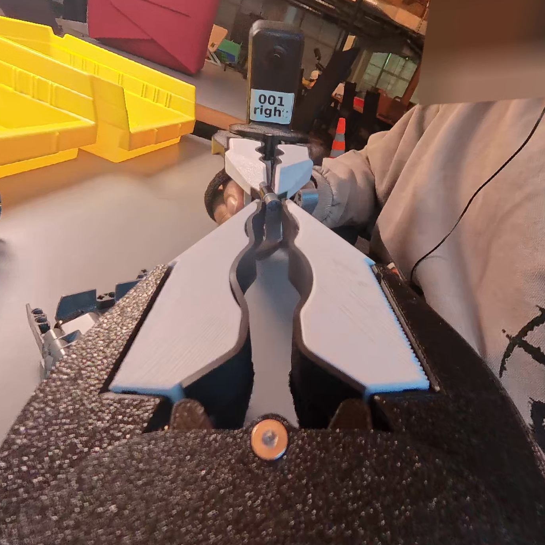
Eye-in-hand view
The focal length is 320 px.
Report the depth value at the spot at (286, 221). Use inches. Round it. 5 inches
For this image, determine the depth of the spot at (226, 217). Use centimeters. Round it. 29 centimeters
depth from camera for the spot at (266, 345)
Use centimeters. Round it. 26 centimeters
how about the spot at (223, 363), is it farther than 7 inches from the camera no
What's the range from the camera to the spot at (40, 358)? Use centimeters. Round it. 19 centimeters
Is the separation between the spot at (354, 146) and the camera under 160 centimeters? no
